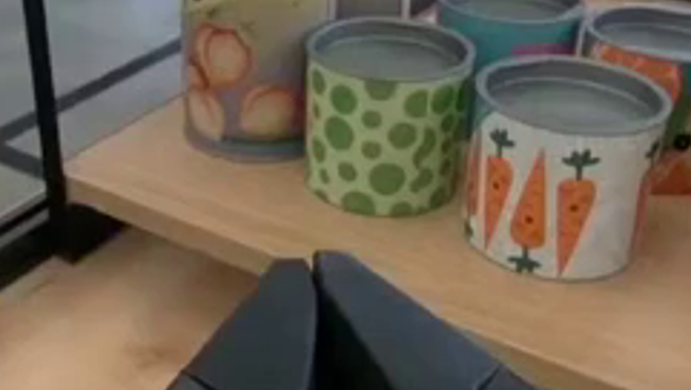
Not the length, the width: how wide is the carrot can at (x=572, y=113)?
about 2.3 inches

Find the depth of the carrot can at (x=572, y=113).
about 12.5 inches

